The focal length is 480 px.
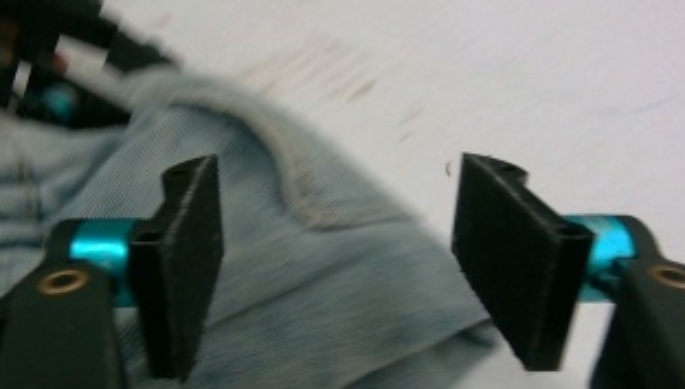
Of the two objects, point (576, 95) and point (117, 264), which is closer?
point (117, 264)

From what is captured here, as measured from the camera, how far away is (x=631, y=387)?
0.069 m

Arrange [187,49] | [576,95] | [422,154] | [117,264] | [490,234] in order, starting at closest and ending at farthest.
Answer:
1. [117,264]
2. [490,234]
3. [422,154]
4. [576,95]
5. [187,49]

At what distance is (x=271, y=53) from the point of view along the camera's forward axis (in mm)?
296

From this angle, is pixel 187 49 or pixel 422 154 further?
pixel 187 49

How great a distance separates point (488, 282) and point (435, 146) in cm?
13.9

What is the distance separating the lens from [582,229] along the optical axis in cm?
8.1

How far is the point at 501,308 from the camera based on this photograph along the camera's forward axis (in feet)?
0.310

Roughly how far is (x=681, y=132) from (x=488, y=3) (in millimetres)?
149

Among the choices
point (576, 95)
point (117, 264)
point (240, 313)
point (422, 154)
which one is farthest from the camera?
point (576, 95)

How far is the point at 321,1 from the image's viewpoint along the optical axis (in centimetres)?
34.2

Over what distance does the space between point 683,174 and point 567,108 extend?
58 millimetres

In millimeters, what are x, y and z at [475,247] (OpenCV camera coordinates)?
(29, 12, 106)

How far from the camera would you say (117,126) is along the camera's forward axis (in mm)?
186

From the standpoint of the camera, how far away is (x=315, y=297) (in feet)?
0.504

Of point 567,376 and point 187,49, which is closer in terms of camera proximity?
point 567,376

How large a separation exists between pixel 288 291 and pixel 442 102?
146mm

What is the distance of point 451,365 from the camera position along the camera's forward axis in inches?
6.19

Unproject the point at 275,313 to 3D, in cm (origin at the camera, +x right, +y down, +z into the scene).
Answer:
(-2.1, 3.8, 14.9)

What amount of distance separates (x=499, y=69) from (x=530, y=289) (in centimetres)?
21.4

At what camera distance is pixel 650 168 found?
0.219 meters

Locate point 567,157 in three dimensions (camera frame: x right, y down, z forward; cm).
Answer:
(10.0, -1.6, 22.4)

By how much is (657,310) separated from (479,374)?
98 millimetres
